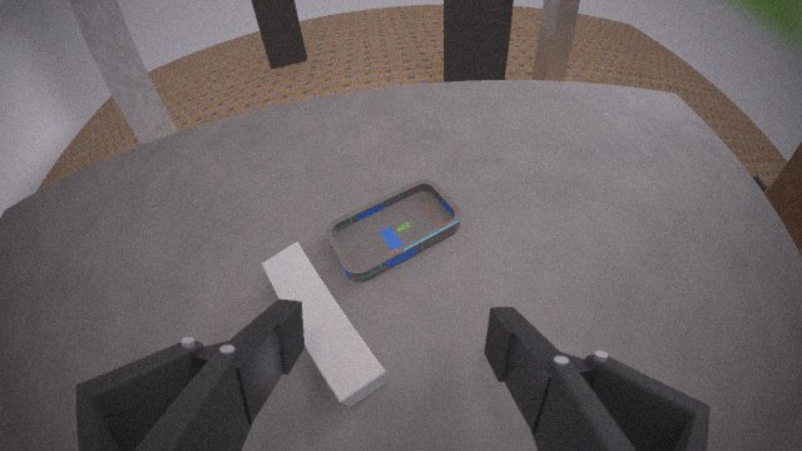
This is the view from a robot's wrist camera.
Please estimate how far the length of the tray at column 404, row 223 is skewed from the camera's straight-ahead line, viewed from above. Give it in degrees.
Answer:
64 deg.
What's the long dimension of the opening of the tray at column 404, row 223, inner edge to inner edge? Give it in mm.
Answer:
81 millimetres.
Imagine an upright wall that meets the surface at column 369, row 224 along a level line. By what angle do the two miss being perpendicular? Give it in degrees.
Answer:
1 deg.
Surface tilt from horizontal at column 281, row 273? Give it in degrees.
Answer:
0 deg.
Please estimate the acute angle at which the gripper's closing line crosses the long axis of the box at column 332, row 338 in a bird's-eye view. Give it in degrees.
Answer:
52 deg.
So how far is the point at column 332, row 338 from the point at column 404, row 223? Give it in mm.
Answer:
100 millimetres.
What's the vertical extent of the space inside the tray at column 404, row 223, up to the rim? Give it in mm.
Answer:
8 millimetres.
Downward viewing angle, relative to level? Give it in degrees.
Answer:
52 deg.
